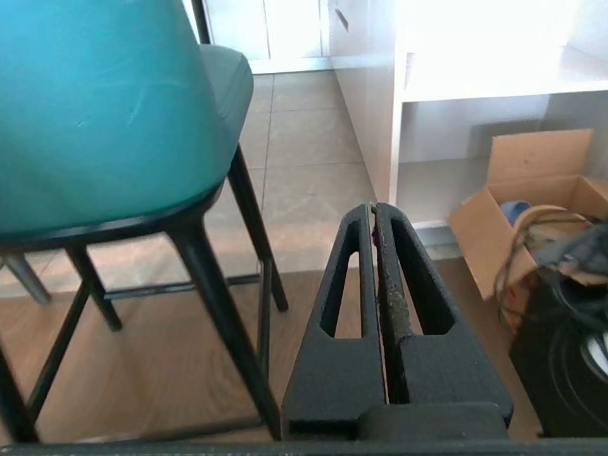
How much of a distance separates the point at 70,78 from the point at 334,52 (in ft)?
6.61

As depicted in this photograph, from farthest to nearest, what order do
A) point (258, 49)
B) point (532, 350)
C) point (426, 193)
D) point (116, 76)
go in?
point (258, 49)
point (426, 193)
point (532, 350)
point (116, 76)

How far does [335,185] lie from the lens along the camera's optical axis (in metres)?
1.41

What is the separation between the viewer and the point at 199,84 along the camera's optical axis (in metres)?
0.34

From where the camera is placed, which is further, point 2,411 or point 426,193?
point 426,193

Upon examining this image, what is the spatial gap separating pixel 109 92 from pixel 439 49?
3.329 ft

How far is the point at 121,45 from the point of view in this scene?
27.7 centimetres

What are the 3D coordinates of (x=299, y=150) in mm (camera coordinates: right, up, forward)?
(-10, 314, 1664)

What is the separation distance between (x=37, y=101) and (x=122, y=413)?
73.0 centimetres

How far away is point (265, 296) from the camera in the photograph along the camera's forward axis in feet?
2.58

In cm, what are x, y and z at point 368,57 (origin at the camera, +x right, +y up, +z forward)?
(17.8, 45.7, 107.6)

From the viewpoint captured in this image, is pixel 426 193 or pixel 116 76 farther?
pixel 426 193

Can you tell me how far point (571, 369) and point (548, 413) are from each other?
0.17 m

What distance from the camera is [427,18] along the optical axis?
103.1 centimetres

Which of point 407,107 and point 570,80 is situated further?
point 407,107

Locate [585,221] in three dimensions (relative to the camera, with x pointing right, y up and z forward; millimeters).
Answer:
(642, 14, 861)

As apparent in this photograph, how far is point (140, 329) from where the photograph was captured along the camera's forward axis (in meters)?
0.99

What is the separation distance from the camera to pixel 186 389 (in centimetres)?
85.0

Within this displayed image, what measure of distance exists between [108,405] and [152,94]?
756mm

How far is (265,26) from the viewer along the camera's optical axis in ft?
7.80

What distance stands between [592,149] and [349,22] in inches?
34.63

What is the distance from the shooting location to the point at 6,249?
37.4 centimetres

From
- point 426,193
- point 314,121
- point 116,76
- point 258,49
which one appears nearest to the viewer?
point 116,76
